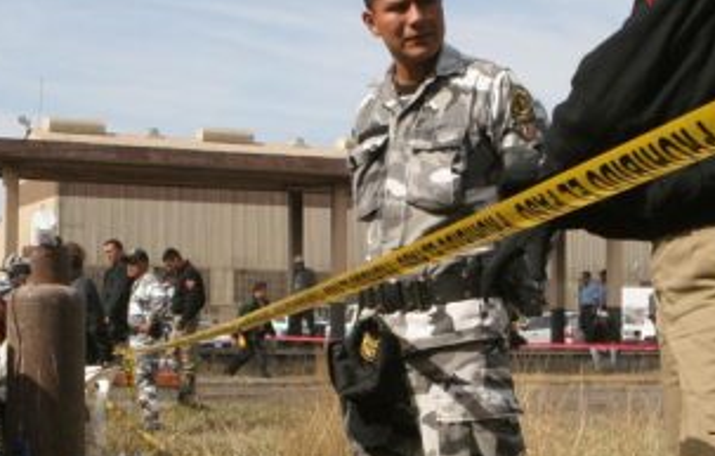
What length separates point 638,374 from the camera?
21.6 m

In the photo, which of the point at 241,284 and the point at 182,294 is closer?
the point at 182,294

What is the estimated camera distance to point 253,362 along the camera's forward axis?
22669 millimetres

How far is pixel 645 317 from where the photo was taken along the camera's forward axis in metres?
33.0

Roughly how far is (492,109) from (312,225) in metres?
38.1

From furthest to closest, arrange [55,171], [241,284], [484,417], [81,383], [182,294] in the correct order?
[241,284], [55,171], [182,294], [81,383], [484,417]

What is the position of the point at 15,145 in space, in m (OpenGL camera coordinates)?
(-4.86, 1.17, -20.54)

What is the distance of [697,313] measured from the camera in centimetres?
265

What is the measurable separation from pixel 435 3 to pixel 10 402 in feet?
10.1

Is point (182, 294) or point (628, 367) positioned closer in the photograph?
point (182, 294)

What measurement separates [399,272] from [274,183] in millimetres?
21004

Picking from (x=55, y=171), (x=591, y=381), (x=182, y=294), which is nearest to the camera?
(x=591, y=381)

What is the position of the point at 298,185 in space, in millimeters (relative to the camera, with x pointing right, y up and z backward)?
(-993, 714, -24313)

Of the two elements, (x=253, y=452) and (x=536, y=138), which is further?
(x=253, y=452)

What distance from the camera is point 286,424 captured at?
9345 mm

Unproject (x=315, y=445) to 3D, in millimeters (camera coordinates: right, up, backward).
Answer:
(-237, -1212, -8048)

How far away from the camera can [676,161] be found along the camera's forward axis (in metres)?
2.22

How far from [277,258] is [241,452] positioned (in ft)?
99.5

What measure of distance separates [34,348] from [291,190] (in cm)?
1866

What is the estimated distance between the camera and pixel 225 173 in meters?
23.1

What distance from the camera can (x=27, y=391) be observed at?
5966mm

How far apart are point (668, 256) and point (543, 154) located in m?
0.37

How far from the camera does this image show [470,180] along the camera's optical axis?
3673mm
